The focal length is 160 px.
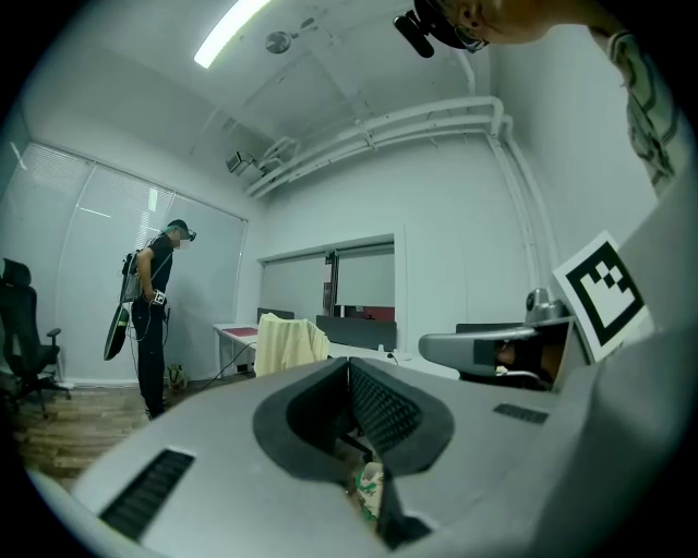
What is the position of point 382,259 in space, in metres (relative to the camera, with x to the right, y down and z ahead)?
(0.332, -0.180, 1.640)

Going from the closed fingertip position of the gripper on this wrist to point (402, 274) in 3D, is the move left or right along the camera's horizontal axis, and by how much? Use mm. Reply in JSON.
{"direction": "right", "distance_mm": 435}

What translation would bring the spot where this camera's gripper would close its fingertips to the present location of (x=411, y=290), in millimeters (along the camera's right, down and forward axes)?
(494, 50, 1166)

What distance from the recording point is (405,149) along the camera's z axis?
1525 millimetres

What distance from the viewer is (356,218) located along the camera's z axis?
65.40 inches

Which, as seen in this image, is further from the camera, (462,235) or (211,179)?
(211,179)

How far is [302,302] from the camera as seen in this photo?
1997 mm

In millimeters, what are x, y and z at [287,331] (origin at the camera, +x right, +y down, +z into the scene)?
(-250, 219, 620)

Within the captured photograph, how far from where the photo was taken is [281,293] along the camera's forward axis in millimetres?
2209

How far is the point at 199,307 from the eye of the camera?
166.2 cm

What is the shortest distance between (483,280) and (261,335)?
1.481m

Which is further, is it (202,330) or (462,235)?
(202,330)

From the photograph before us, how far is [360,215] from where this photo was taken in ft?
5.388

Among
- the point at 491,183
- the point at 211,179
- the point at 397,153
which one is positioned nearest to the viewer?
the point at 491,183

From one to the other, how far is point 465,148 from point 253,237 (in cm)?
304.6

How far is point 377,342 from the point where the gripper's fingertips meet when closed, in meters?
1.265

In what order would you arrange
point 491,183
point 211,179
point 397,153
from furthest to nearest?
1. point 211,179
2. point 397,153
3. point 491,183

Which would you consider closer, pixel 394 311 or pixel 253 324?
pixel 394 311

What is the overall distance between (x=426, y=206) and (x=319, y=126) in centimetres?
187.9

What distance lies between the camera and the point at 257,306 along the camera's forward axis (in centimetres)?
241.1

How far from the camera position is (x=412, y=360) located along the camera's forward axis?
1007 millimetres

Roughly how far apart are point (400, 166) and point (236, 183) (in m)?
2.413

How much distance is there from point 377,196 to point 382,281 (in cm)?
87.9

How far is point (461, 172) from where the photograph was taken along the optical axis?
120.6 centimetres

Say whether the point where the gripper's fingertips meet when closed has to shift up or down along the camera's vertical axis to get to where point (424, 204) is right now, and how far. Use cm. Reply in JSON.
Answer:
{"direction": "up", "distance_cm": 71.9}

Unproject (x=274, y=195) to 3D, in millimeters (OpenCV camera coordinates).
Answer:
(-1324, -1448, 2573)

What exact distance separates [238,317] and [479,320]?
2.836 meters
